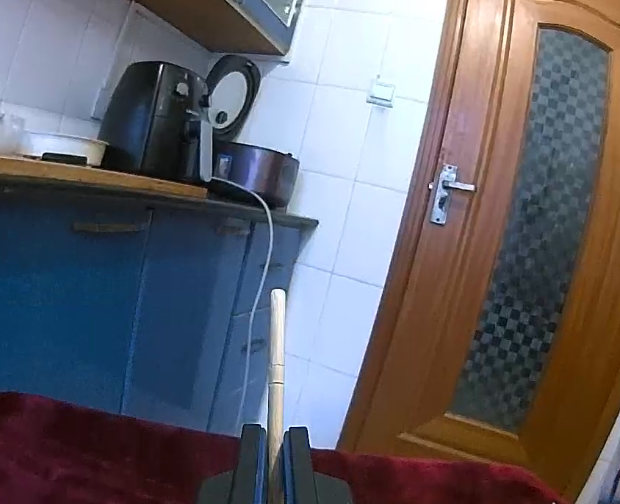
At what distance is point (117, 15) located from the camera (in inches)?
41.77

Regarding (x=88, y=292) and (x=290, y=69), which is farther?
(x=290, y=69)

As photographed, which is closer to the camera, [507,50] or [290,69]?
[507,50]

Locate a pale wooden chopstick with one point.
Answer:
[278, 406]

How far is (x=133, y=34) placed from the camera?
3.726ft

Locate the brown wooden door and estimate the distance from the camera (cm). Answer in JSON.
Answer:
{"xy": [524, 230], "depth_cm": 123.6}

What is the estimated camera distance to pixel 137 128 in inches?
36.58

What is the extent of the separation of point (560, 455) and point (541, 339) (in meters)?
0.395

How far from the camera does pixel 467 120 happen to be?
4.164 ft

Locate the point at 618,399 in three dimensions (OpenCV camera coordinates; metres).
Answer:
(0.982, 0.415, 1.132)

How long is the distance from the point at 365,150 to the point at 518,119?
488 millimetres

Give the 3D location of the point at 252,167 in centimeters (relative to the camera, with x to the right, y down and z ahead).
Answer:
(-15.5, -23.5, 122.6)

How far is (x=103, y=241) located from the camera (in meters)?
0.600

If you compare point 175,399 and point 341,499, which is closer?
point 341,499

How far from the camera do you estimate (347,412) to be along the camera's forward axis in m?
1.413

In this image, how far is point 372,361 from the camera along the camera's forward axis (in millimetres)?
1361

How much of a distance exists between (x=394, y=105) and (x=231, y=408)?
104.2cm

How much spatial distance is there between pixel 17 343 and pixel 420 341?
1.107 meters

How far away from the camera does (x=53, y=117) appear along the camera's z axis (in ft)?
3.205
